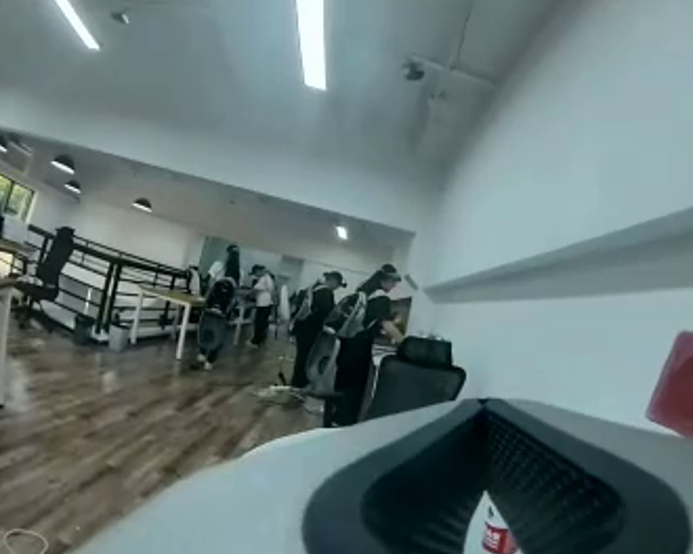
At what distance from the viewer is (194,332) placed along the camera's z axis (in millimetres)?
4976

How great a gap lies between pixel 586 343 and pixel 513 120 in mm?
1538

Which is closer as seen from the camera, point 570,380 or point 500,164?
point 570,380

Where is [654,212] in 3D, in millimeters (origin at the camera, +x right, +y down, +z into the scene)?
(755, -156, 530)

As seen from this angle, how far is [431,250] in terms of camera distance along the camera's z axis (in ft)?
11.442

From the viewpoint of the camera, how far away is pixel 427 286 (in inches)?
127.22

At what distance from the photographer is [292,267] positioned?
219.57 inches

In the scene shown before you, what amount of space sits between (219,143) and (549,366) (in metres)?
4.226

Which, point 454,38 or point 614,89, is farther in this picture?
point 454,38

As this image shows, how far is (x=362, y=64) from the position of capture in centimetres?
259.6

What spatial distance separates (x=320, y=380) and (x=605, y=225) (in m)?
2.523

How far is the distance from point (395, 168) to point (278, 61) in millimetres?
1789

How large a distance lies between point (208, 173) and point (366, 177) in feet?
6.332

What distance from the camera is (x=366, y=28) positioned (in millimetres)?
2170

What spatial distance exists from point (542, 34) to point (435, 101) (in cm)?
122.3

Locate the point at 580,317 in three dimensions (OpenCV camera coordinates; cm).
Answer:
(85.9, 17.8, 96.7)

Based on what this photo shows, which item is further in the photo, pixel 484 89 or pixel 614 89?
pixel 484 89

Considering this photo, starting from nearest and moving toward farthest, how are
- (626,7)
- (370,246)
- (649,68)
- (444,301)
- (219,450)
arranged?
(649,68)
(626,7)
(219,450)
(444,301)
(370,246)

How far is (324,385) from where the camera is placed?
2758mm

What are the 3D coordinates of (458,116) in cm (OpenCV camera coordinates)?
(100.9, -158.7, 272.5)

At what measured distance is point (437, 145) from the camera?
337.2 cm

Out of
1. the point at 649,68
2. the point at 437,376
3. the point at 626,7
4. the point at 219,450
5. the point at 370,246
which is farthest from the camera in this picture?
the point at 370,246

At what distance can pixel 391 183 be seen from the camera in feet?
12.417
